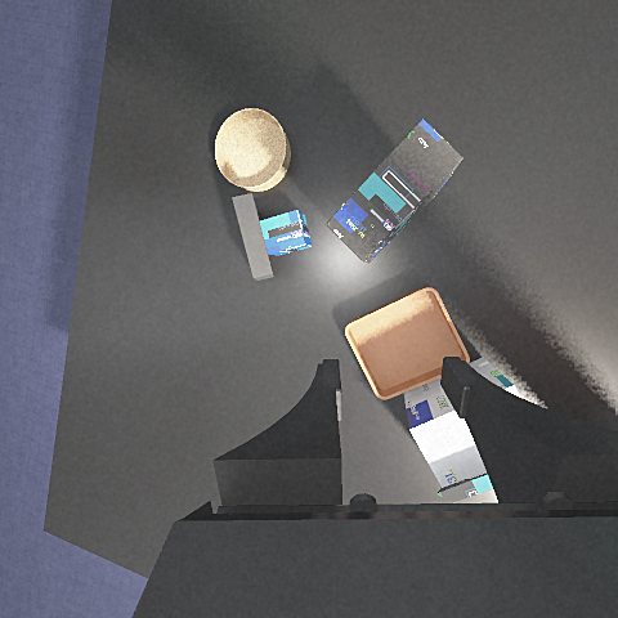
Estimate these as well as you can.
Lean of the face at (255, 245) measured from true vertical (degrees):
72
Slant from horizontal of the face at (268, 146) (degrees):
0
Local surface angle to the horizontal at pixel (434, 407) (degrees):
90
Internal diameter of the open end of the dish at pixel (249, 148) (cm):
9.5
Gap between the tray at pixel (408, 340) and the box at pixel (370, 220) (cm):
5.9
